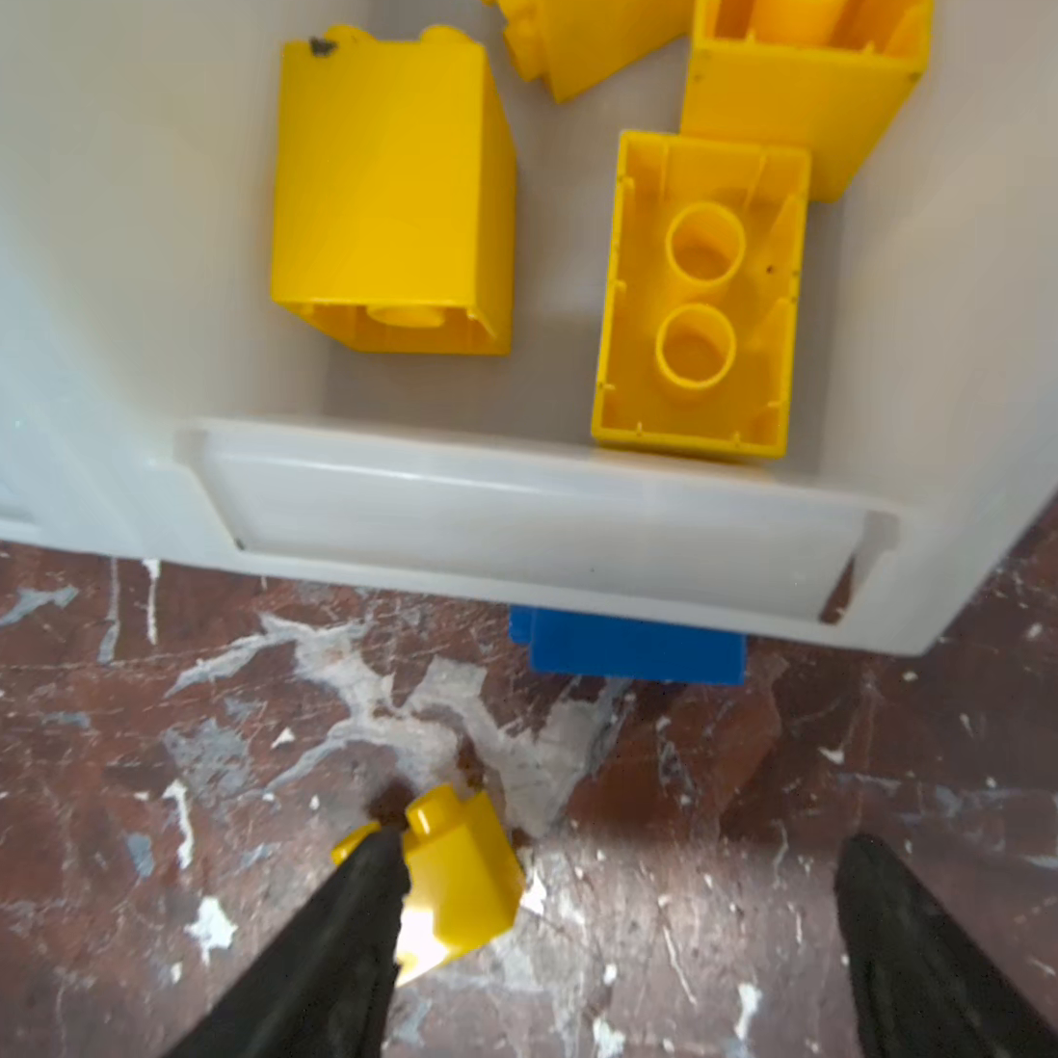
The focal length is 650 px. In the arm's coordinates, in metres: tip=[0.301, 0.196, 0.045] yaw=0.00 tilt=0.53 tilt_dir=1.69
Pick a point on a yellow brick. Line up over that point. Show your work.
Yellow brick: at (395, 143)
Spot straight below the gripper: (619, 769)
Gap right in the image ≈ -0.031 m
Gap up in the image ≈ 0.100 m
Image right, in the arm's axes = (cos(yaw), sin(yaw)) = (cos(0.00), sin(0.00)) = (1.000, 0.000)
Image up, in the arm's axes = (-sin(yaw), cos(yaw)) = (0.000, 1.000)
Move = gap right × image right + gap up × image up = -0.031 × (1.000, 0.000) + 0.100 × (0.000, 1.000) = (-0.031, 0.100) m
New position = tip + move = (0.301, 0.196) + (-0.031, 0.100) = (0.270, 0.296) m
Length of the move = √((-0.031)² + 0.100²) = 0.105 m
Already lined up (within 0.02 m)? 0.105 ≥ 0.02, so no
